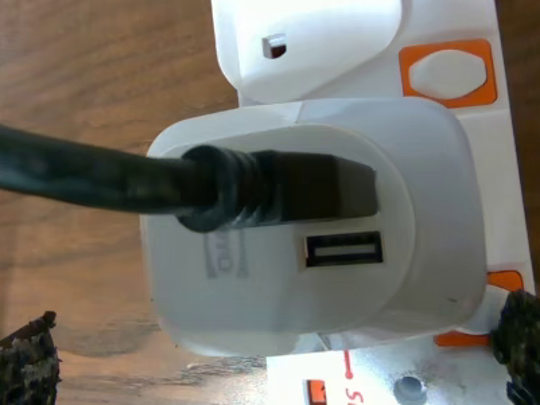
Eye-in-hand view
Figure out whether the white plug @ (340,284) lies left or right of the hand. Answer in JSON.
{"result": "right"}

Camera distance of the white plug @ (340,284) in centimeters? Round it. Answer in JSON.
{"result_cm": 7}

